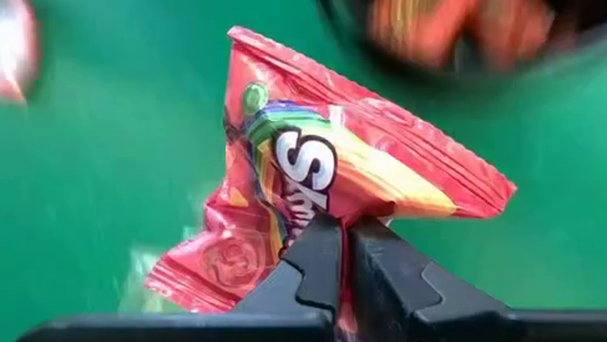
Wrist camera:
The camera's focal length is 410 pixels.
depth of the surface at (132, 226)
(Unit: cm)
~28.0 centimetres
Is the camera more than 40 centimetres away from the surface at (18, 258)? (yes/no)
no
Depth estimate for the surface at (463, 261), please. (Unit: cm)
~24.1 centimetres
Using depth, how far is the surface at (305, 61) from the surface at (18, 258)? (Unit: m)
~0.290 metres
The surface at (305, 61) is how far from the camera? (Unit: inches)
~4.2 inches
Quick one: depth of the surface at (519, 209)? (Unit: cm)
~23.9 centimetres
